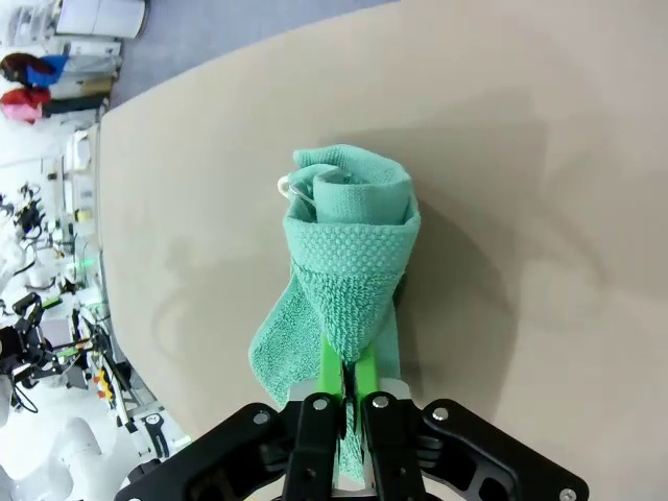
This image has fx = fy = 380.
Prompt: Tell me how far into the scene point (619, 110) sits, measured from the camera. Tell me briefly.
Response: The depth is 5.4 inches.

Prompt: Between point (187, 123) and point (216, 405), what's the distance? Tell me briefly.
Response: 14.8 inches or so.

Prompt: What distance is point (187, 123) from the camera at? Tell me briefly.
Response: The camera is 16.7 inches from point (187, 123).

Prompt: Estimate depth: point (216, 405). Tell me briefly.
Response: Maybe 18.9 inches.

